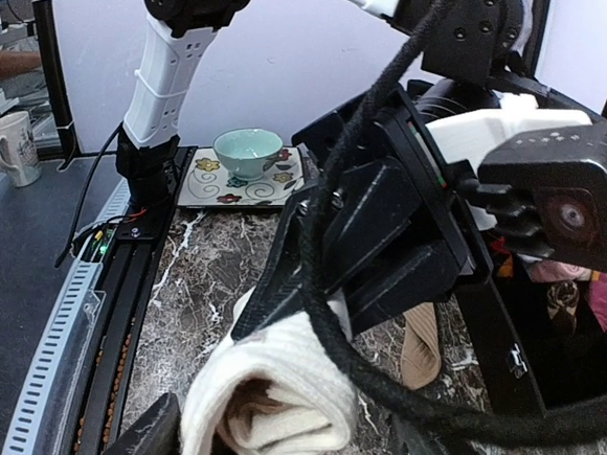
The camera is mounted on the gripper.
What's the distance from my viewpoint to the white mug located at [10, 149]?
Roughly 51.7 cm.
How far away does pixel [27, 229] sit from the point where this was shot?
It's about 47.4 cm away.
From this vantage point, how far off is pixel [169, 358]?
I'd say 34.1 cm.
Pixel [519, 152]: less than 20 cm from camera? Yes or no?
Yes
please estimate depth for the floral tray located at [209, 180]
About 59.8 cm from the camera.
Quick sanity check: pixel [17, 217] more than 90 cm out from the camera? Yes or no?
No
